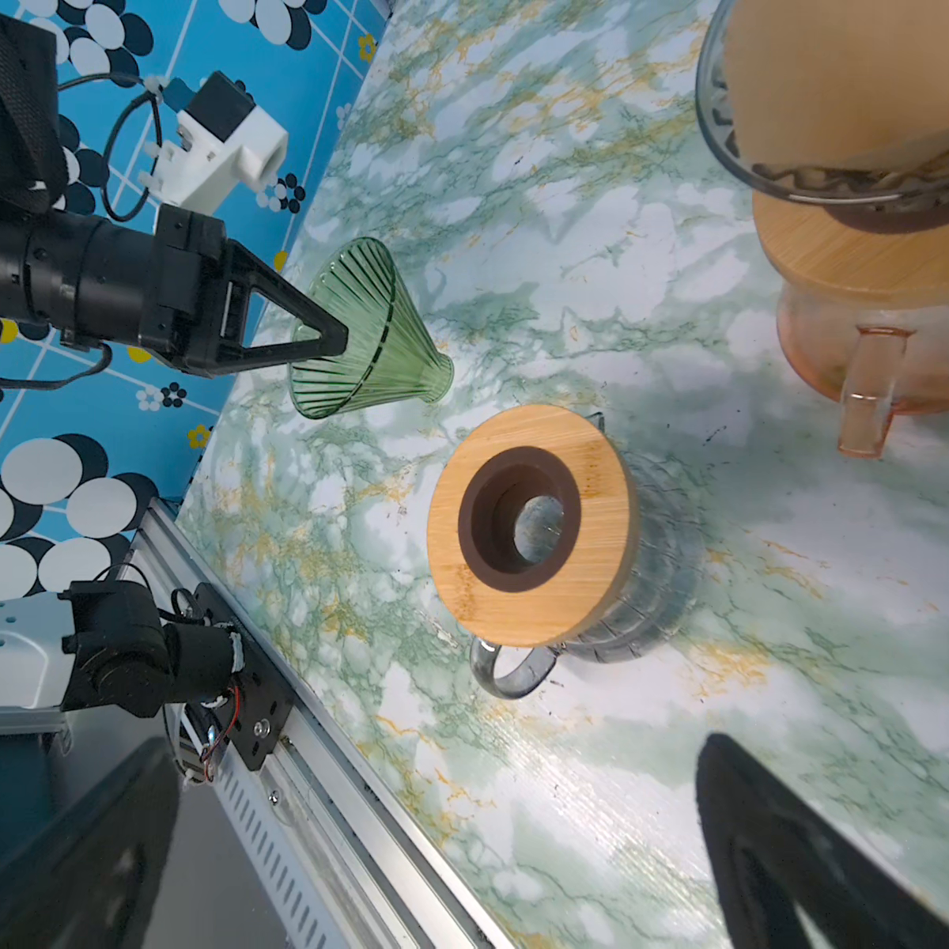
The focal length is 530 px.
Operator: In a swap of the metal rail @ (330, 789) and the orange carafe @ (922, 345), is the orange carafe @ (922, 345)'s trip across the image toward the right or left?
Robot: Left
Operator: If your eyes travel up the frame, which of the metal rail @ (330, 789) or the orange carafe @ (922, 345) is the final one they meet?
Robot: The orange carafe
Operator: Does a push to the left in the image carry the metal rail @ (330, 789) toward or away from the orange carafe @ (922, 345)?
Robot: Away from
